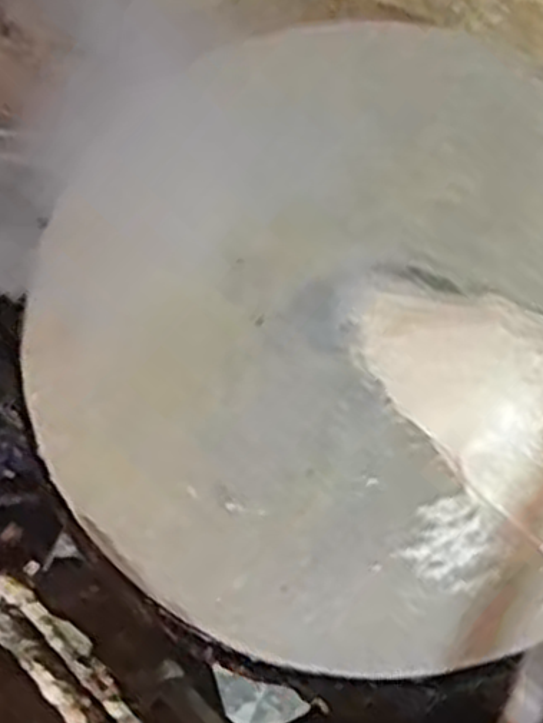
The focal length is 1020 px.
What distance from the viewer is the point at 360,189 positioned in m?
0.57

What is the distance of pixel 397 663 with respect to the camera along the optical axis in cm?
50.4

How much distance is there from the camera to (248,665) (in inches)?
20.50

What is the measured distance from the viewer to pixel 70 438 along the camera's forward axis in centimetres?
55.4

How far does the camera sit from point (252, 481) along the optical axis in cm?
53.1

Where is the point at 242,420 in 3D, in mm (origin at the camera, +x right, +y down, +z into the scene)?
(-15, 31, 542)

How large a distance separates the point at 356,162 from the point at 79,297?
17.4 centimetres

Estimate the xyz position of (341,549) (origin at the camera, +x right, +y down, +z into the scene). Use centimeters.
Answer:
(3.6, 9.6, 52.2)

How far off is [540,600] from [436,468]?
0.271ft

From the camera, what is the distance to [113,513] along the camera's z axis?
1.757 feet

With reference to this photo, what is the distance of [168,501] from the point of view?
20.77 inches

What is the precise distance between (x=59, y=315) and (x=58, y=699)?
22.4cm

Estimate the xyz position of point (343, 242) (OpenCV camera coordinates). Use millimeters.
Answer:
(39, -66, 563)

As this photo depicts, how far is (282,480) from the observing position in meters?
0.53

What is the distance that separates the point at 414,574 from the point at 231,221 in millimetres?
212

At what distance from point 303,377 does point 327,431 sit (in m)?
0.03

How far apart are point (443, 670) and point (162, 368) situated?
214mm

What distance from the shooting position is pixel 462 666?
50.2 centimetres
